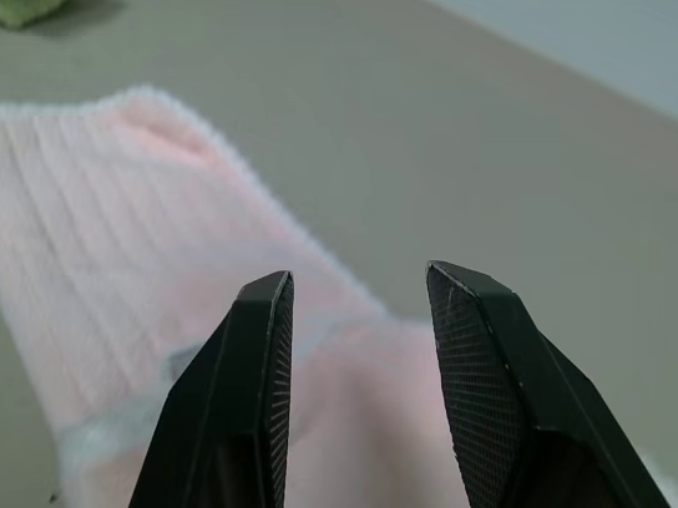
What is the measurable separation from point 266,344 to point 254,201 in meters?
0.187

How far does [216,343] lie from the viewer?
7.0cm

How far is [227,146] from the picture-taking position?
28.8 cm

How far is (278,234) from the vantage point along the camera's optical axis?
0.770 feet

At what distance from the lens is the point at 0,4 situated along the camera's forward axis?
0.331 metres

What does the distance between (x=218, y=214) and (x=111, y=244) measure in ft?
0.174

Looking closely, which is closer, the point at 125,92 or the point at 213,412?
the point at 213,412

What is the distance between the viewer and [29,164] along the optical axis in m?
0.231

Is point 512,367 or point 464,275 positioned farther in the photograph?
point 464,275

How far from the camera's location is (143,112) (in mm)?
292

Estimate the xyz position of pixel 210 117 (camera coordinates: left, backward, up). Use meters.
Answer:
(0.083, -0.314, 0.088)

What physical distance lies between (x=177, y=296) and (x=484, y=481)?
0.146 meters

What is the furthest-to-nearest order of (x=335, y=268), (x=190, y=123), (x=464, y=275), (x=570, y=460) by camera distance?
(x=190, y=123) → (x=335, y=268) → (x=464, y=275) → (x=570, y=460)

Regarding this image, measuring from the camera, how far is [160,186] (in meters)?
0.246

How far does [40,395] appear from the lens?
0.505 ft

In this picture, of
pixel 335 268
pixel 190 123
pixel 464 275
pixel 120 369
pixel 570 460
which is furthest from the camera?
pixel 190 123

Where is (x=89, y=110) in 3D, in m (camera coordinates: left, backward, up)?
(0.146, -0.280, 0.084)

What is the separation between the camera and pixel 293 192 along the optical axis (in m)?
0.269

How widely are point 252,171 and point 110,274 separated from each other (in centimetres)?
11.1

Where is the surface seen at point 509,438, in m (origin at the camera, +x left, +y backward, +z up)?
(-0.022, -0.064, -0.024)

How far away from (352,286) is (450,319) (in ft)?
0.433

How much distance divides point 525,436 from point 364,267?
0.174 m

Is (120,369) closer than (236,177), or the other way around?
(120,369)
